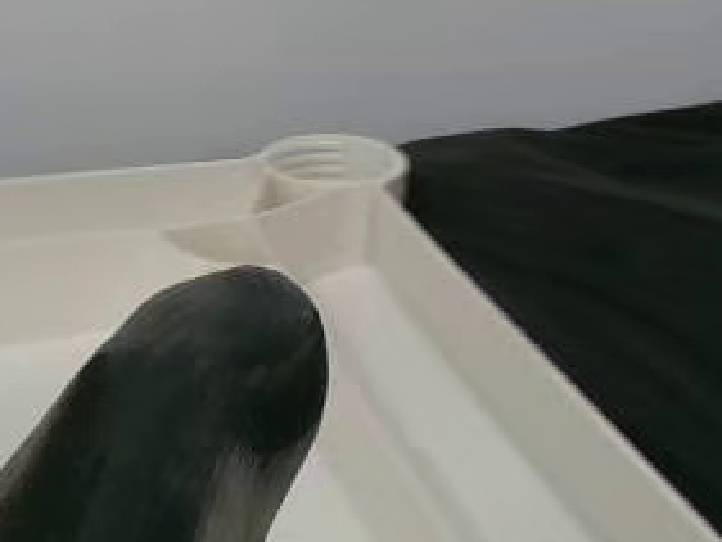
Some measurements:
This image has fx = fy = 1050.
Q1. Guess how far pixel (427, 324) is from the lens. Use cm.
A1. Looks like 36.3 cm.

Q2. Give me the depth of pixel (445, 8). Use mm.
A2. Looks like 522 mm.

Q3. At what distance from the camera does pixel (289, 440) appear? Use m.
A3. Close to 0.089 m.

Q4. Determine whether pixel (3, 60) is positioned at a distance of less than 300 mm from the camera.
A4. no

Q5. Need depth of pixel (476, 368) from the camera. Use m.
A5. Maybe 0.337 m.

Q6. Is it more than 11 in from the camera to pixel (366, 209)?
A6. yes

